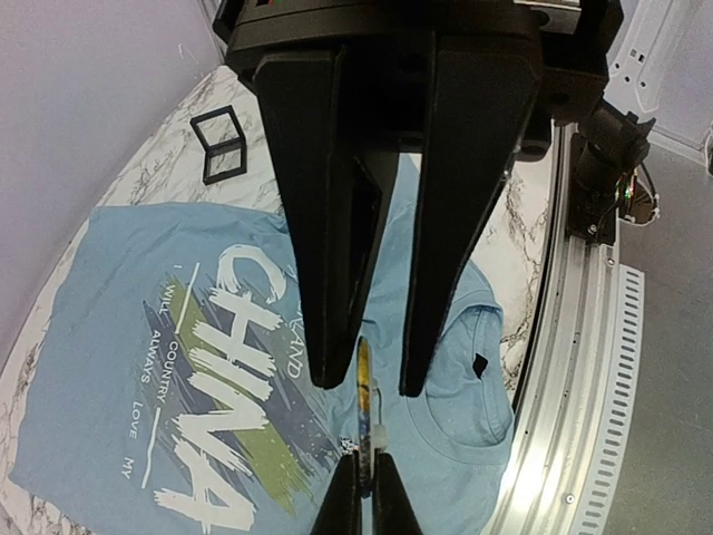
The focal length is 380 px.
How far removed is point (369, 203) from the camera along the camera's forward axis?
0.109 m

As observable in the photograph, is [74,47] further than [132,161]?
No

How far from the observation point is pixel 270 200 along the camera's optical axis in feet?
1.603

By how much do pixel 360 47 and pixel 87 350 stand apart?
0.531m

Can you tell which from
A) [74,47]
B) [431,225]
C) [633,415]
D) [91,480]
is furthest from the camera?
[74,47]

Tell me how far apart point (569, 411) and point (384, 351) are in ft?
0.656

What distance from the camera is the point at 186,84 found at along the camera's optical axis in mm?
674

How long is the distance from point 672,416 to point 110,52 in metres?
0.975

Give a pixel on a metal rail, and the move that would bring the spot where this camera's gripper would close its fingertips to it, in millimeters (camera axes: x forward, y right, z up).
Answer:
(579, 368), offset (246, 224, -44)

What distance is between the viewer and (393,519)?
0.202 feet

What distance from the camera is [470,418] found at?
1.062 feet

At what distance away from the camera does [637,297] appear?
0.365 m

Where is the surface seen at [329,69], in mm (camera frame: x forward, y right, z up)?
(67, -7, 41)

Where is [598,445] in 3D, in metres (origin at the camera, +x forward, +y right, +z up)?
(0.300, 0.236, -0.170)

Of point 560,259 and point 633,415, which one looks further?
point 560,259

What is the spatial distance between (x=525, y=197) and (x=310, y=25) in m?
0.437

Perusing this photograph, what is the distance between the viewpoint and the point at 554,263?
397mm

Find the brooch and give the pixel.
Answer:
(365, 385)

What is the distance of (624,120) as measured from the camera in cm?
31.9
